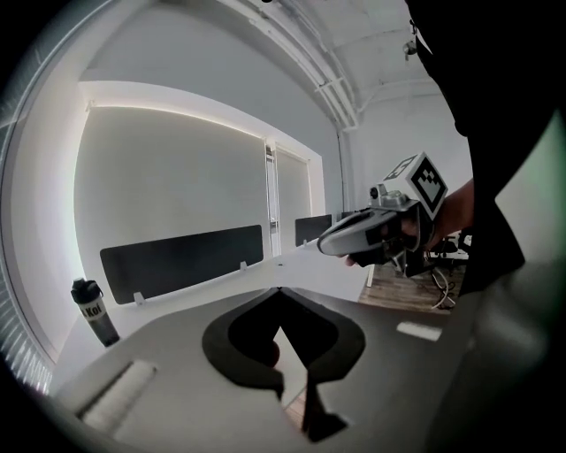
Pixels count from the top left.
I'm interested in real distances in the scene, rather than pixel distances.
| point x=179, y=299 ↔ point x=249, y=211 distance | 29.4in |
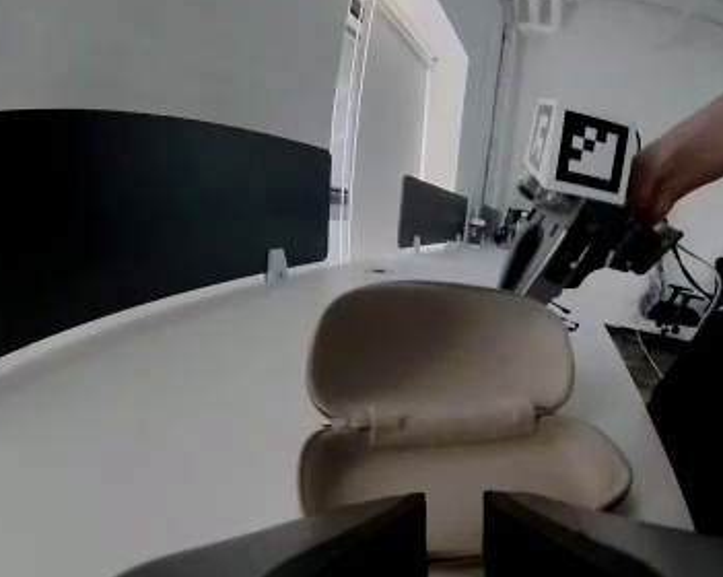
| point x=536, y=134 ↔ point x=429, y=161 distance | 60.0in |
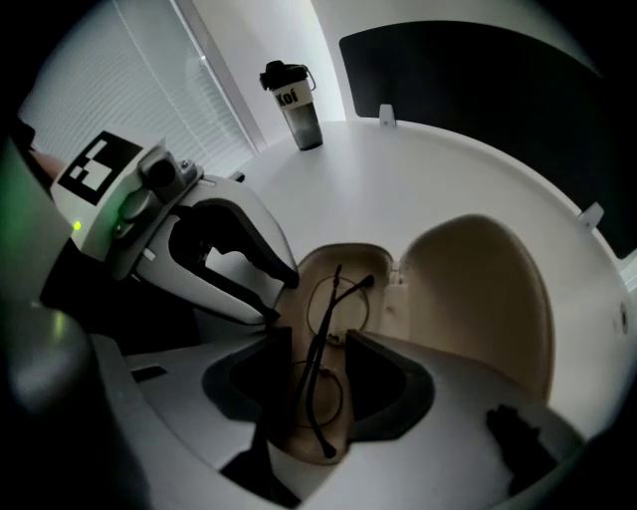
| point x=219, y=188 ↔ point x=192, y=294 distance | 2.8in |
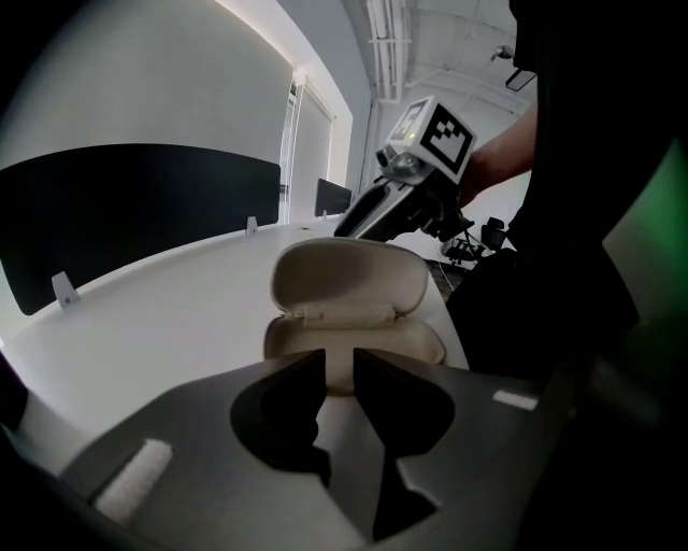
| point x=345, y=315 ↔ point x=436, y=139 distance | 7.6in |
